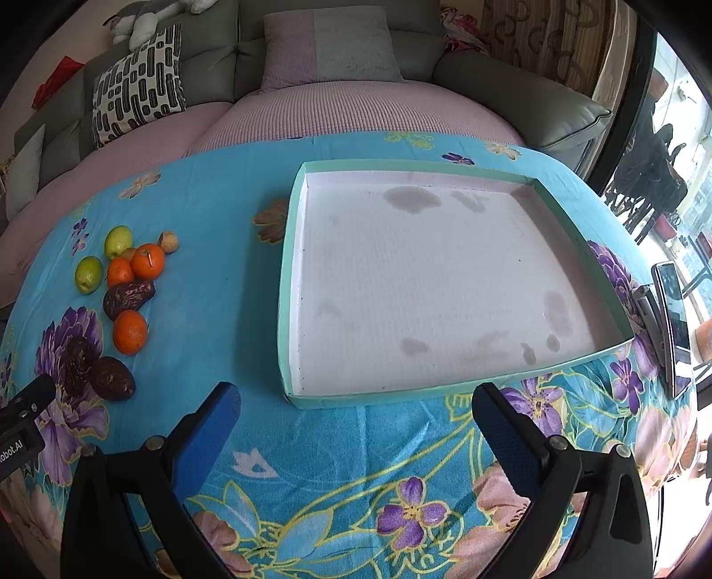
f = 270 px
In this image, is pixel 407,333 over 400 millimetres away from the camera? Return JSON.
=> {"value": false}
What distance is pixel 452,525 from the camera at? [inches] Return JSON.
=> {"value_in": 4.5}
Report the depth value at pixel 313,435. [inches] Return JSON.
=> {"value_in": 5.8}
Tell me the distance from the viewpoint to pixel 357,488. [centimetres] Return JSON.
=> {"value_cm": 13.0}
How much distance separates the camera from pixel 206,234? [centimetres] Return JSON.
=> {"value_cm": 24.2}
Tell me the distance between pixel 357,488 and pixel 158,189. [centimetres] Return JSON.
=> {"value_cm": 42.6}
